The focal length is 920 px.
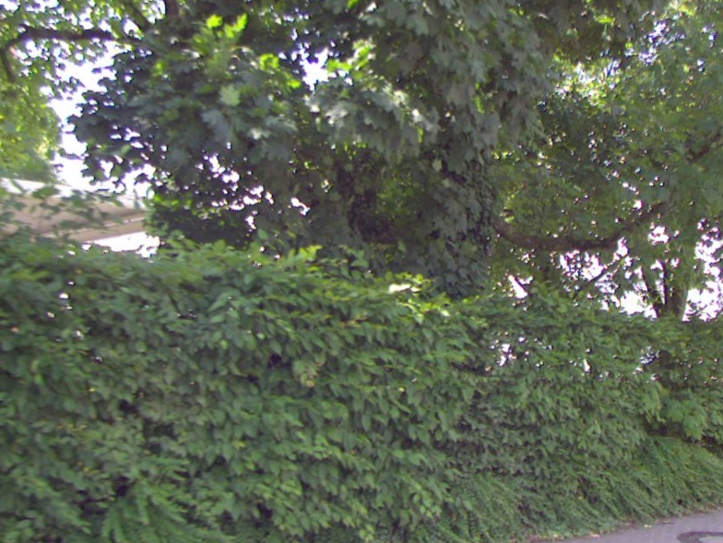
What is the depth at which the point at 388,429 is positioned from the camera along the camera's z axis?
6199 mm

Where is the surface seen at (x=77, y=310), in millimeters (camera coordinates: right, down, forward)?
(-1465, 192, 4654)

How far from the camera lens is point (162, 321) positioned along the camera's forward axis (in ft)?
16.9

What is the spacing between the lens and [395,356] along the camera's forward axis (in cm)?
622

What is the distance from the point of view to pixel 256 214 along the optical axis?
700 centimetres

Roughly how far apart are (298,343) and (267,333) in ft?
0.90

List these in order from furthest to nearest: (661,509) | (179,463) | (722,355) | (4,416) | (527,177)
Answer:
(527,177) > (722,355) > (661,509) > (179,463) > (4,416)

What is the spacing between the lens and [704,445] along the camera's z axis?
9264 mm

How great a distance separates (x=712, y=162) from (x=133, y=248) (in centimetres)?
556

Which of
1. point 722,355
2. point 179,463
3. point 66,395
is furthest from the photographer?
point 722,355

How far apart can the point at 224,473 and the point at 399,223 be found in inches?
148

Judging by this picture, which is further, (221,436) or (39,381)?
(221,436)

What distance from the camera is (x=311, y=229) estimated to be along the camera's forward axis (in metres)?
7.61

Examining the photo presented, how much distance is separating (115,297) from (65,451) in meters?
0.82

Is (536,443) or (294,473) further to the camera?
(536,443)

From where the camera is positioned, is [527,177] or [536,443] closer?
[536,443]

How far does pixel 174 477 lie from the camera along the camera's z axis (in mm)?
5544

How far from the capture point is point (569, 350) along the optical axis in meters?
7.53

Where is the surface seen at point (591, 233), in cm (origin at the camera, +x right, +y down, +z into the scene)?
(303, -47, 1239)

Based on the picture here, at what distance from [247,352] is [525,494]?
10.0 feet

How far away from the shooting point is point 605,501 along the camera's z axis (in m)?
7.89

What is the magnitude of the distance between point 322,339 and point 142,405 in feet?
4.18

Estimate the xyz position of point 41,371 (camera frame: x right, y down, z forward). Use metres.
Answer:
(-1.64, 0.49, 4.59)
